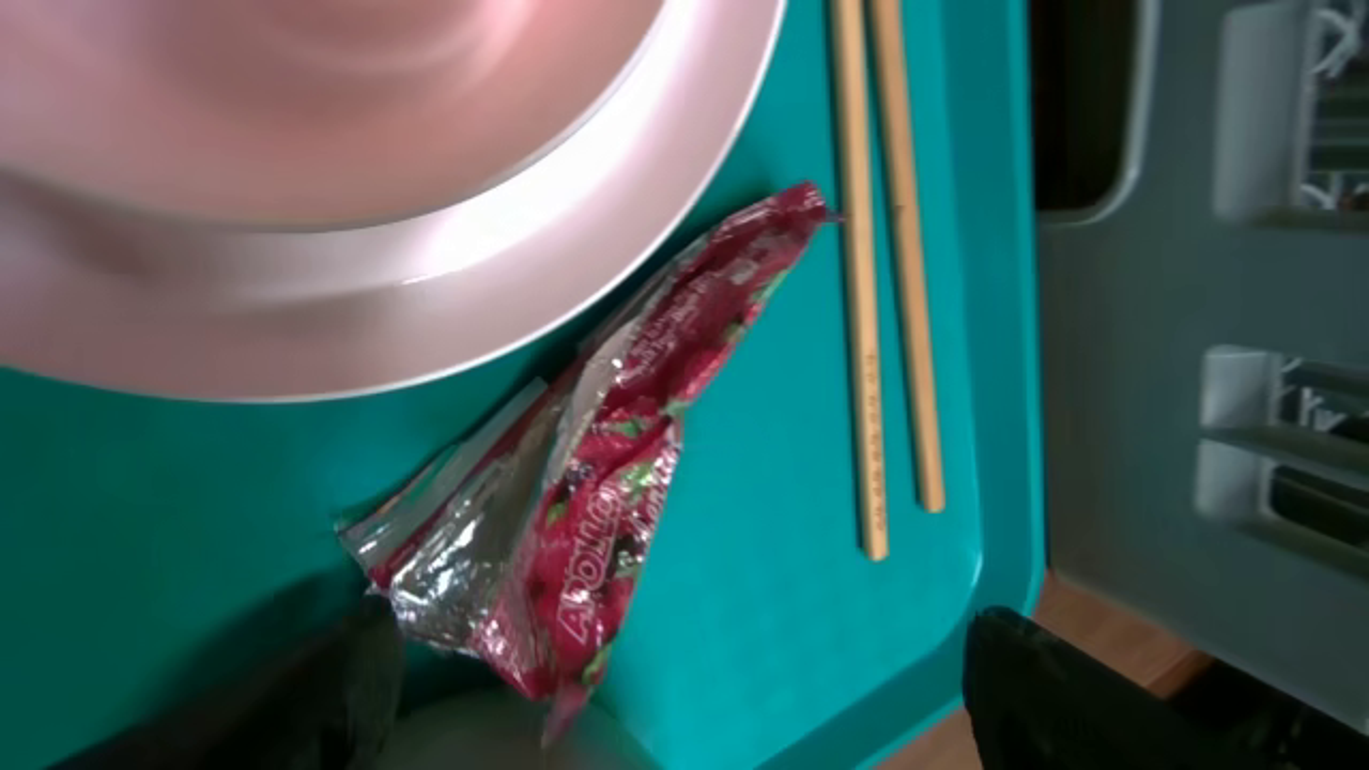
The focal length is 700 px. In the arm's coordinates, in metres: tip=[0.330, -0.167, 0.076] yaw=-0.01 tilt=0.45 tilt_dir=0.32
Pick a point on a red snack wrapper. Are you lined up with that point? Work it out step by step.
Red snack wrapper: pixel (501, 548)
Where the gripper would land: (564, 467)
Gap right in the image ≈ -0.016 m
Gap up in the image ≈ -0.010 m
Image right, in the arm's axes = (cos(yaw), sin(yaw)) = (cos(-0.01), sin(-0.01)) = (1.000, -0.010)
Image up, in the arm's axes = (-sin(yaw), cos(yaw)) = (0.010, 1.000)
Move = gap right × image right + gap up × image up = -0.016 × (1.000, -0.010) + (-0.010) × (0.010, 1.000) = (-0.016, -0.010) m
Goal = tip + move = (0.330, -0.167) + (-0.016, -0.010) = (0.314, -0.177) m
Distance to move = √((-0.016)² + (-0.010)²) = 0.019 m
Lined up (within 0.02 m)? 0.019 < 0.02, so yes
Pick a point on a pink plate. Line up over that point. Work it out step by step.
Pink plate: pixel (155, 306)
Where the gripper would land: (564, 467)
Gap right in the image ≈ -0.066 m
Gap up in the image ≈ 0.038 m
Image right, in the arm's axes = (cos(yaw), sin(yaw)) = (cos(-0.01), sin(-0.01)) = (1.000, -0.010)
Image up, in the arm's axes = (-sin(yaw), cos(yaw)) = (0.010, 1.000)
Move = gap right × image right + gap up × image up = -0.066 × (1.000, -0.010) + 0.038 × (0.010, 1.000) = (-0.066, 0.039) m
Goal = tip + move = (0.330, -0.167) + (-0.066, 0.039) = (0.264, -0.128) m
Distance to move = √((-0.066)² + 0.039²) = 0.077 m
Lined up before moving (within 0.02 m)? 0.077 ≥ 0.02, so no
